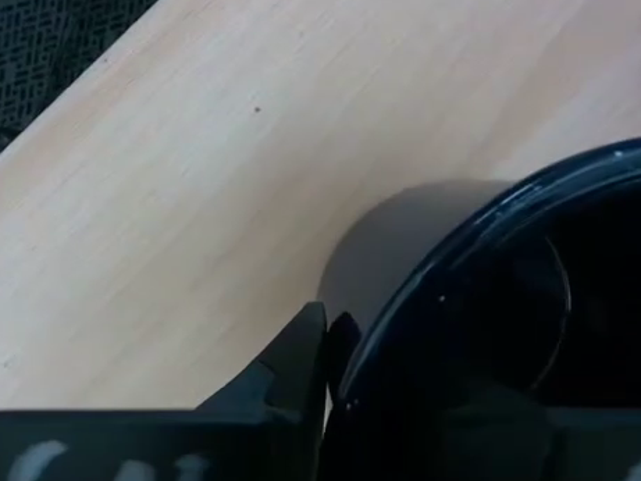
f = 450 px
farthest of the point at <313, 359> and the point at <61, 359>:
The point at <61, 359>
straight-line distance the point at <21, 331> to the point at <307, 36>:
0.134 m
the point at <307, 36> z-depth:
0.142 m
